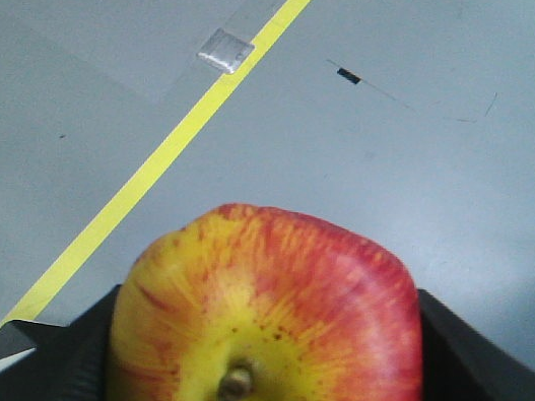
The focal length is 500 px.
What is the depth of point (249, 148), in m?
1.250
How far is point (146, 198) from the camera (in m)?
1.191
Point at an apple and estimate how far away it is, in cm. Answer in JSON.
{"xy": [266, 330], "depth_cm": 9.2}
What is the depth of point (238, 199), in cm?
119.1
